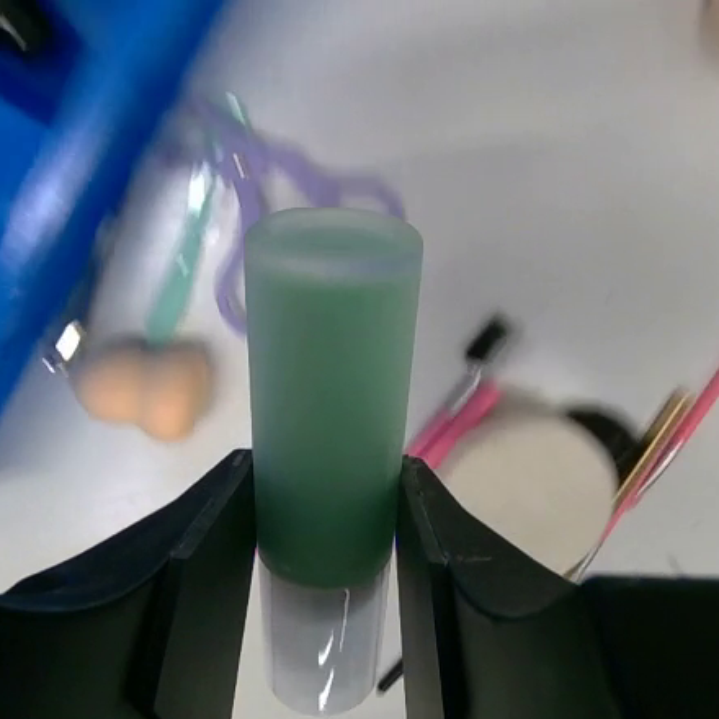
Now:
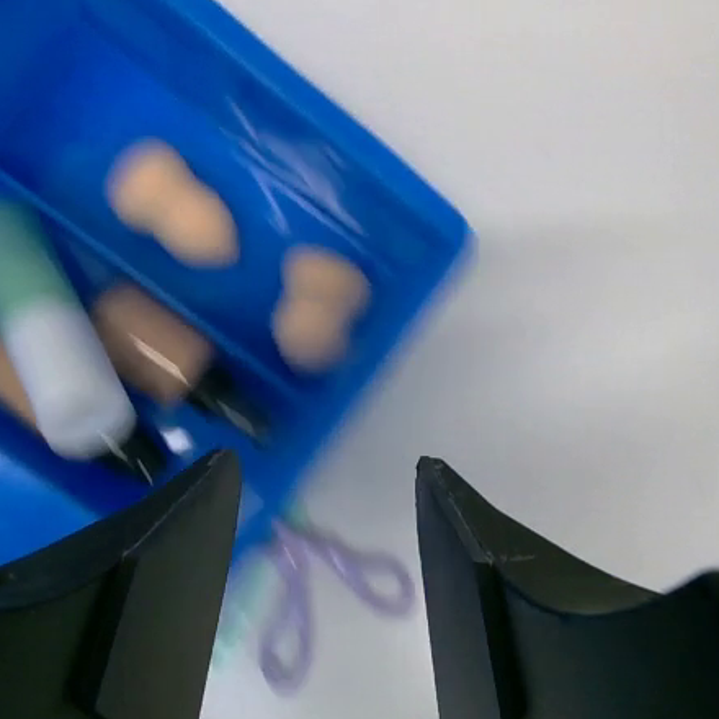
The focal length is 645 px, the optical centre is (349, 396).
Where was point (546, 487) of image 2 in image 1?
[590, 100]
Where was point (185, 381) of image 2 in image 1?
out of view
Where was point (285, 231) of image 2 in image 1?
out of view
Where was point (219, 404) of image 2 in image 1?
out of view
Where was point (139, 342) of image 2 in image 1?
out of view
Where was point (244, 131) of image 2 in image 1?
out of view
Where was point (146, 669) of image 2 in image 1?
on the gripper
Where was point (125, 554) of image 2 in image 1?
on the gripper
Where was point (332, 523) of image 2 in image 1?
[302, 147]
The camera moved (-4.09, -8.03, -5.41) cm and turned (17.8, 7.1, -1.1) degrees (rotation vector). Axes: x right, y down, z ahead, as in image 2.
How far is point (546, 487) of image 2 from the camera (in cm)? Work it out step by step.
Same point in image 1: (590, 100)
Lens distortion: small
Corrected for the turn = (590, 100) rotated by (-17.8, -7.1, 1.1) degrees = (490, 328)
Parallax in y = 328 - 487 = -159 px
Pixels from centre = 328 - 396 = -68 px
Depth = (focal length * move down - pixels from centre * move ahead) / parallax = (645 * (-8.03) - (-68) * (-5.41)) / (-159) = (-5179.35 - 367.88) / (-159) = -5547.23 / (-159) = 34.9 cm
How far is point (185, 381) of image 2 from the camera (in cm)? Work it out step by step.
Same point in image 1: out of view, so can't triangulate
Estimated depth: about 27.3 cm
